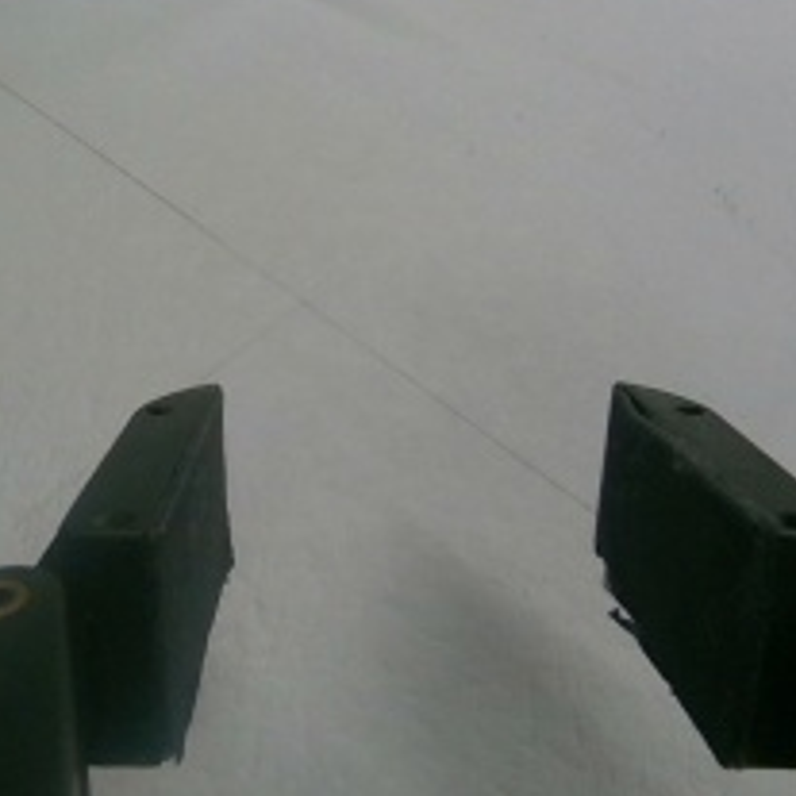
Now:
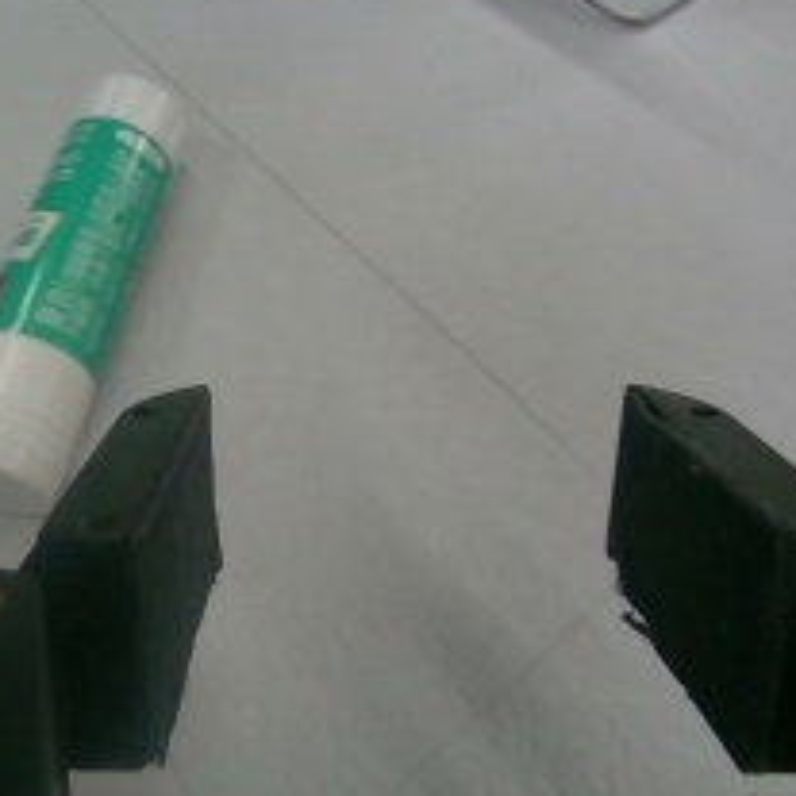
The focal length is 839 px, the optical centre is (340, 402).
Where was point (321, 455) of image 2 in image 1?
[6, 272]
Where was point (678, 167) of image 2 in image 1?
[351, 44]
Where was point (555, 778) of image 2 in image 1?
hidden
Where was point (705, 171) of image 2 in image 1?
[374, 45]
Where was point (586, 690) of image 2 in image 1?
[225, 421]
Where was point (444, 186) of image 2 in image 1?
[144, 73]
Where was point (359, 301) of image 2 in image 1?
[57, 160]
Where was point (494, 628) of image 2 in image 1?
[146, 384]
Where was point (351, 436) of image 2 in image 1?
[36, 256]
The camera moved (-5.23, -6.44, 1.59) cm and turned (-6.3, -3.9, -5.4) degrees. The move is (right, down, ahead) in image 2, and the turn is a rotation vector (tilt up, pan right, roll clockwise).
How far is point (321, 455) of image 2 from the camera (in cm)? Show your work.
In image 1: (6, 272)
Lens distortion: small
With the camera's turn undone = (6, 272) rotated by (6.3, 3.9, 5.4) degrees = (81, 151)
Parallax in y = 151 - 455 = -304 px
Pixels from centre = 151 - 402 = -251 px
Depth = (focal length * move down - pixels from centre * move ahead) / parallax = (839 * (-6.44) - (-251) * 1.59) / (-304) = (-5403.16 - (-399.09)) / (-304) = -5004.07 / (-304) = 16.5 cm
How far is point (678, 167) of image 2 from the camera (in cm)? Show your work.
In image 1: (351, 44)
Lens distortion: small
With the camera's turn undone = (351, 44) rotated by (6.3, 3.9, 5.4) degrees = (451, -67)
Parallax in y = -67 - 167 = -234 px
Pixels from centre = -67 - 402 = -469 px
Depth = (focal length * move down - pixels from centre * move ahead) / parallax = (839 * (-6.44) - (-469) * 1.59) / (-234) = (-5403.16 - (-745.71)) / (-234) = -4657.45 / (-234) = 19.9 cm
